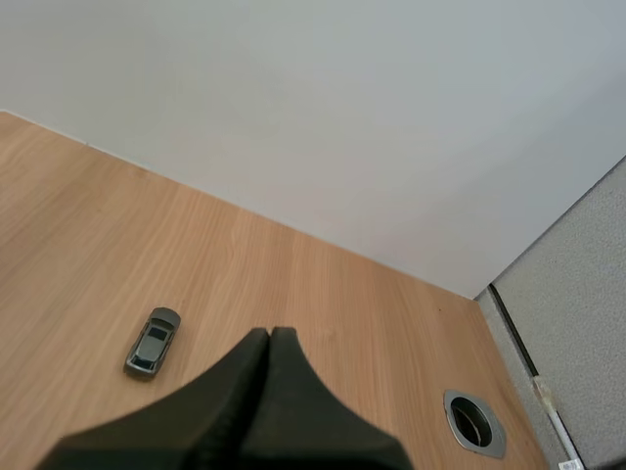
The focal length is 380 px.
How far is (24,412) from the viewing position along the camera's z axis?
248mm

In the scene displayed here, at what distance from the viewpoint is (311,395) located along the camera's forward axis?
2.89 inches

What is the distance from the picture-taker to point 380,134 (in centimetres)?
45.4

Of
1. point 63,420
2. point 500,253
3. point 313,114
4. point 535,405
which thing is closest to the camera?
point 63,420

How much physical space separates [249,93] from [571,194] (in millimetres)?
437

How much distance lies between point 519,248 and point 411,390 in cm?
28.8

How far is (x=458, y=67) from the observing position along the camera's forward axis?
1.330 feet

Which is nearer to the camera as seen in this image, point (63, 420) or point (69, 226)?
point (63, 420)

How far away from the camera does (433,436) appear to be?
1.269ft

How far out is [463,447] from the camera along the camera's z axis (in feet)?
1.289

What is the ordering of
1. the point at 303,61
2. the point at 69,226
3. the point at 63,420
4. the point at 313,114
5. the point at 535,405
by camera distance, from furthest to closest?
the point at 535,405 → the point at 313,114 → the point at 303,61 → the point at 69,226 → the point at 63,420

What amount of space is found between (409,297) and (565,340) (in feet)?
0.653

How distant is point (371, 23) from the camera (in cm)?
38.0

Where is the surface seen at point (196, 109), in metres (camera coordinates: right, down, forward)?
(-0.138, -0.151, 0.438)

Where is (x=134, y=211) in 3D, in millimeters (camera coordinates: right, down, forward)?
(-203, -30, 423)

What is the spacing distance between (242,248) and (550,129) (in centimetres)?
39.6

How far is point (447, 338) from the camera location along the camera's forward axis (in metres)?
0.518

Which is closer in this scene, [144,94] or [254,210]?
[144,94]

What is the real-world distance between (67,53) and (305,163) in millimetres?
284

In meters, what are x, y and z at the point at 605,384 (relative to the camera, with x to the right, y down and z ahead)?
(0.321, 0.161, 0.415)

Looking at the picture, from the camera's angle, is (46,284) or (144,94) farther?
(144,94)

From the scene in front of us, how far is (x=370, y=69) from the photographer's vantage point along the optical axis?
0.407 m

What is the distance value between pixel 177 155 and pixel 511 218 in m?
0.457
